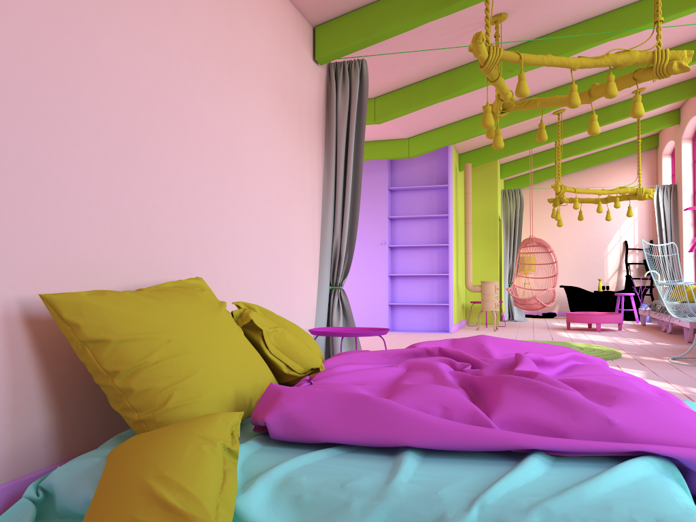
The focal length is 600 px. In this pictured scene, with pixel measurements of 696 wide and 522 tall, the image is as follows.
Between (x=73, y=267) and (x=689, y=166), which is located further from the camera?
(x=689, y=166)

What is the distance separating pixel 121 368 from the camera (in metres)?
2.06

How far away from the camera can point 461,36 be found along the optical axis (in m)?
5.94

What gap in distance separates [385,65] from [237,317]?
4.19 meters

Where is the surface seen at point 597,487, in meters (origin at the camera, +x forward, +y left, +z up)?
(1.66, -0.69, -0.60)

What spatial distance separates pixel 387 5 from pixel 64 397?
3.90m

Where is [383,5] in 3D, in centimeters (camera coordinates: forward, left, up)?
(486, -28, 212)

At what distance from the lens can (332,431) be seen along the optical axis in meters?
2.01

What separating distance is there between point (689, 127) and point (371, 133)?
650 centimetres

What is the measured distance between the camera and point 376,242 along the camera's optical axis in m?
9.81

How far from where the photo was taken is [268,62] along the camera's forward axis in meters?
4.19

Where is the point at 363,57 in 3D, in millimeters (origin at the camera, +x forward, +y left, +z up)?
(5847, -148, 2042)

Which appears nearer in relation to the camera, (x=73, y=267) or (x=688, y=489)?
(x=688, y=489)

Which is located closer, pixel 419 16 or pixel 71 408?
pixel 71 408

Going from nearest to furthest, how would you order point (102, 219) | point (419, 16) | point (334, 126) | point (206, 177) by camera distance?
point (102, 219)
point (206, 177)
point (419, 16)
point (334, 126)

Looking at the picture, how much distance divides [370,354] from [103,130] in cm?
162

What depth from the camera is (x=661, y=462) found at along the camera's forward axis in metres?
1.90

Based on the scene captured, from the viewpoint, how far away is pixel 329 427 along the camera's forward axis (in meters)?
2.02

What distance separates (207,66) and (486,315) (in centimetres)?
822

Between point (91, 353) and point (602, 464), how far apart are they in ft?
5.66

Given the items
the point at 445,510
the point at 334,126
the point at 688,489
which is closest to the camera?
the point at 445,510

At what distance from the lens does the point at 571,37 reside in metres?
6.36

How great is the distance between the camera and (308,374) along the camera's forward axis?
280 cm
